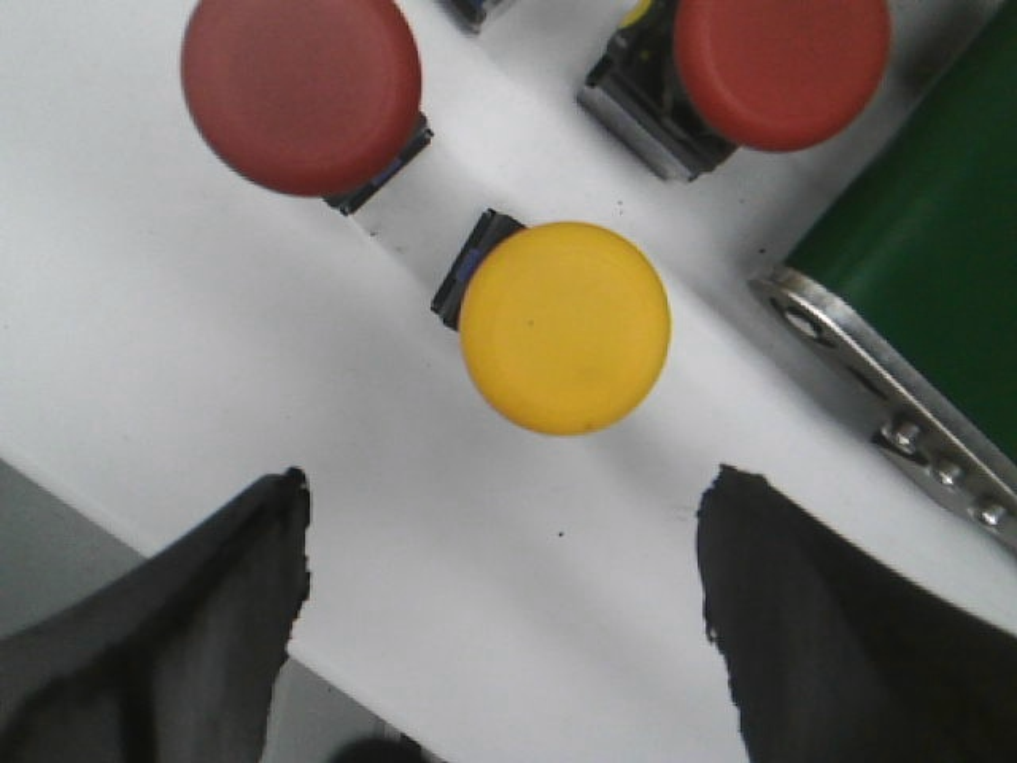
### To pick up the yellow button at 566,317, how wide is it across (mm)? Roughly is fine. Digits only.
37

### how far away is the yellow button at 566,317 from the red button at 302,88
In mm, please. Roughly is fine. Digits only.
57

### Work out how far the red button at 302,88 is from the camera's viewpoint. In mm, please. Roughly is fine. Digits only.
126

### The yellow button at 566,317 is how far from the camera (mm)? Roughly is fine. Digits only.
136

